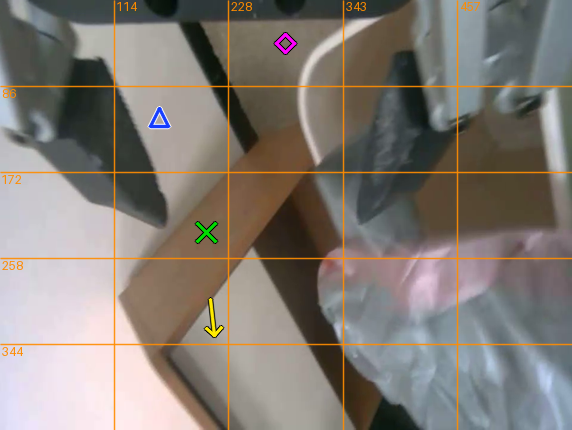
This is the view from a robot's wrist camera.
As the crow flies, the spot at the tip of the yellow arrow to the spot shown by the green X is 18.5 centimeters.
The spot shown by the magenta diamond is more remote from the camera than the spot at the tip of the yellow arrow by 21.4 centimeters.
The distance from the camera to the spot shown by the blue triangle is 66.4 centimeters.
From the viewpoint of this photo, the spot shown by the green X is 53.3 centimeters away.
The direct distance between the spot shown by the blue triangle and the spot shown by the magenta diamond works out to 31.5 centimeters.
